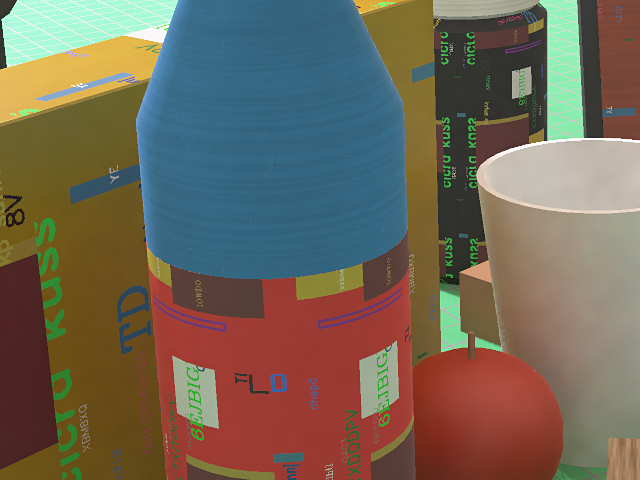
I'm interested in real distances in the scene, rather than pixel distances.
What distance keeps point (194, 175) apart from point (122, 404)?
5.39 inches

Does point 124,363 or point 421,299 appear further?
point 421,299

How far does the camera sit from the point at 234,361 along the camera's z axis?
482 millimetres

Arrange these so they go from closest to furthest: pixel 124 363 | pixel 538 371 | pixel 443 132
pixel 124 363 < pixel 538 371 < pixel 443 132

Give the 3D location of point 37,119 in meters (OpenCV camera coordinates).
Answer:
(-0.085, -0.036, 0.527)

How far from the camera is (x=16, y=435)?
54.7 cm

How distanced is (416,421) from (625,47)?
1.243 ft

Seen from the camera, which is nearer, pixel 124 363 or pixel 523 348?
pixel 124 363

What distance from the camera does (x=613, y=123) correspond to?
0.93 meters

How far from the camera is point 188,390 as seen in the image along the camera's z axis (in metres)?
0.49

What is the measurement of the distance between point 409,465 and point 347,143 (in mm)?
110

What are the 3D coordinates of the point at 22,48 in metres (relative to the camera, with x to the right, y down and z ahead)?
(-0.229, -0.148, 1.342)

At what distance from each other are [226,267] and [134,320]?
4.33 inches

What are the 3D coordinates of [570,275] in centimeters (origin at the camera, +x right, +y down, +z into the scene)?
(9.2, 1.3, 63.8)

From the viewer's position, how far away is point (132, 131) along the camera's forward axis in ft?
1.82

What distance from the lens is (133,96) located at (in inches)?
21.79

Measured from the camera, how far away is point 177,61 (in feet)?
1.54

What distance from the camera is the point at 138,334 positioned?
1.893 feet

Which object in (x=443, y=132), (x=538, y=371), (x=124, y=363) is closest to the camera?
(x=124, y=363)

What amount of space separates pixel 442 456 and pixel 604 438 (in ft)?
0.29

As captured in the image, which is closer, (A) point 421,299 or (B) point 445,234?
(A) point 421,299

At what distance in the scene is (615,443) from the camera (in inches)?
22.61

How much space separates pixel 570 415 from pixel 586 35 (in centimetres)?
32.0
